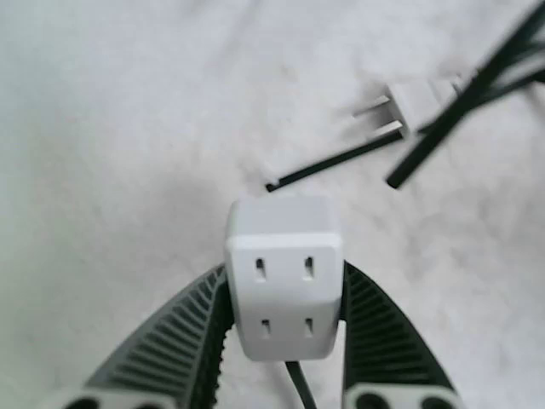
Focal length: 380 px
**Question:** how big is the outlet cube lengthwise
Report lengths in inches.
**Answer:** 2.1 inches

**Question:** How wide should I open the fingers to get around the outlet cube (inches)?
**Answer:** 1.2 inches

